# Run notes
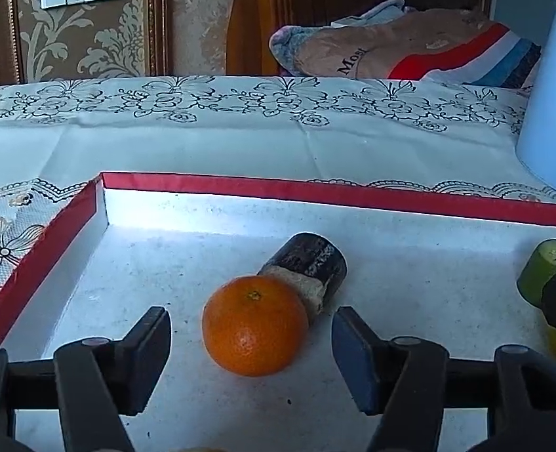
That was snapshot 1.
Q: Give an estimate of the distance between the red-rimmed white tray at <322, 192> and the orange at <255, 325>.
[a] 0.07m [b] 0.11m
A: b
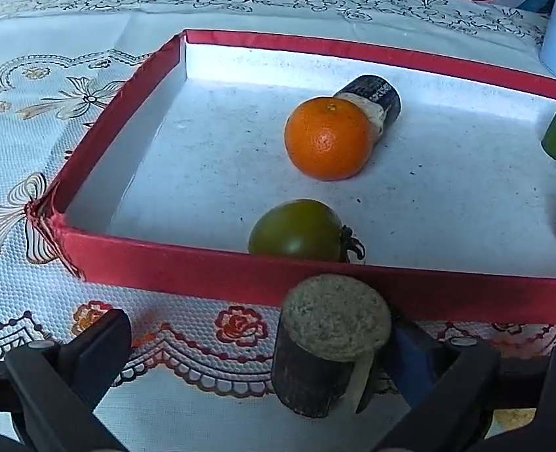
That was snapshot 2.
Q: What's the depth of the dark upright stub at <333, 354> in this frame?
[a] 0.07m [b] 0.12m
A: b
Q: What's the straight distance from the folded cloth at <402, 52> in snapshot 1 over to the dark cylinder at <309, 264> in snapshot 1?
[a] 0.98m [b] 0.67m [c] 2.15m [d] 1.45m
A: a
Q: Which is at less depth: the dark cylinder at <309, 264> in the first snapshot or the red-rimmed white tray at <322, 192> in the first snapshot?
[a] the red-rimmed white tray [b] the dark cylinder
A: b
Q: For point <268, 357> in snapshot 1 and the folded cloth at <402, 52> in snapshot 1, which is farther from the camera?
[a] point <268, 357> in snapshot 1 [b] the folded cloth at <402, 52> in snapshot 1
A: b
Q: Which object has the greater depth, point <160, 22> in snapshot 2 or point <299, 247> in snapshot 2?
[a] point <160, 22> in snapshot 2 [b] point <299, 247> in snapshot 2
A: a
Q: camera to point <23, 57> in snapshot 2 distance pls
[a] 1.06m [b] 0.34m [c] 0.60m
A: b
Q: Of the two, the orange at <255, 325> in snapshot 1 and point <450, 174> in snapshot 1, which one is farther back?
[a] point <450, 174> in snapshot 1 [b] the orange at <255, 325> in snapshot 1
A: a
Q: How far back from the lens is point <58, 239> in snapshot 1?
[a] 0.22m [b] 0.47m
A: a
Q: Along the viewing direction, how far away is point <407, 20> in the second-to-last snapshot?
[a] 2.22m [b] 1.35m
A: b
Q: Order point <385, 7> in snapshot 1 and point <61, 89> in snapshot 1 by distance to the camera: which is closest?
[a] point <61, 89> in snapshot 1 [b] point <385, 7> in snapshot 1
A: a
